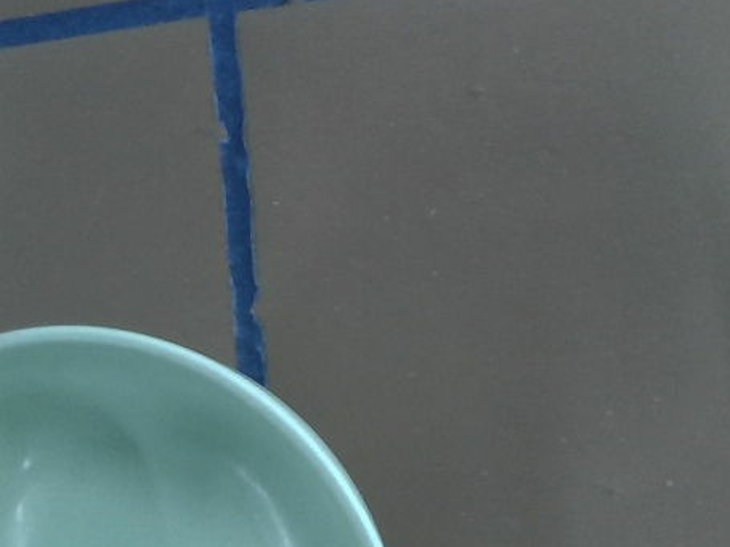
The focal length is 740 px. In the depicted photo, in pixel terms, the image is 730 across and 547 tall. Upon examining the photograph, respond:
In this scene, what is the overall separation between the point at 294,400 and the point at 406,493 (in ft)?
0.150

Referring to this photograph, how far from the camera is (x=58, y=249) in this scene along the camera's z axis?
0.253m

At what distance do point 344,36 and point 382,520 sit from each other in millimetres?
155

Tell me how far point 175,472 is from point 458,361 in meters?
0.091

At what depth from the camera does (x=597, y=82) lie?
227mm

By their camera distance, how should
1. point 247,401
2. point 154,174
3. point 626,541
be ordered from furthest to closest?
point 154,174 → point 626,541 → point 247,401

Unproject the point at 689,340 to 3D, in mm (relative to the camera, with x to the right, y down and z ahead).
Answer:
(95, 20, 223)

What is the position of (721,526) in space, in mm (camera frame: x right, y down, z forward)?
(104, 74, 222)

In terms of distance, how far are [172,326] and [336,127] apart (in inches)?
3.37

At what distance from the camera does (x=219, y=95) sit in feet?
0.801

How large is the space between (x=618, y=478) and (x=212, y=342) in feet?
0.436

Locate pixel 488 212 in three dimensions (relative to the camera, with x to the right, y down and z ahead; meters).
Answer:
(0.038, -0.019, 0.232)

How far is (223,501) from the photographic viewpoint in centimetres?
19.4

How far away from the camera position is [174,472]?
7.59 inches

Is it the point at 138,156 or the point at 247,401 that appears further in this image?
the point at 138,156

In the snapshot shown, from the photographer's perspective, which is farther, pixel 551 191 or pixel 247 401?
pixel 551 191

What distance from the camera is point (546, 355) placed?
22.9cm

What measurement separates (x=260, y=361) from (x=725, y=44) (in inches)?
6.76

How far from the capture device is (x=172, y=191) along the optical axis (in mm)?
247

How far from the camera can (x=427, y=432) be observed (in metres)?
0.235

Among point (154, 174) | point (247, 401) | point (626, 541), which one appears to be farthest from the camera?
point (154, 174)

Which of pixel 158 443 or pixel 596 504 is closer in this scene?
pixel 158 443

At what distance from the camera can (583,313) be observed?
22.8cm
